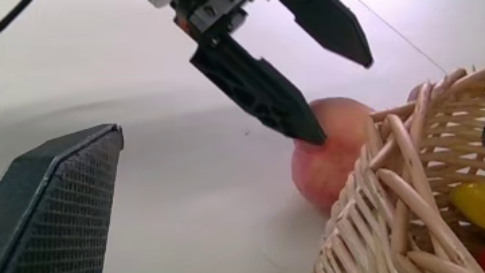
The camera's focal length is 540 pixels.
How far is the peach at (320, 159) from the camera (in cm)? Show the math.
True size ≈ 5.8 cm
Opposite edges: (304, 197), (349, 98)
Size in pixels = √((349 − 304)² + (197 − 98)²) = 109 px
Distance = focal length × true size ÷ size in pixels = 540 × 5.8 ÷ 109 = 28.7 cm
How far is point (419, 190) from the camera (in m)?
0.16
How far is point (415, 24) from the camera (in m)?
0.55
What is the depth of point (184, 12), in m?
0.26
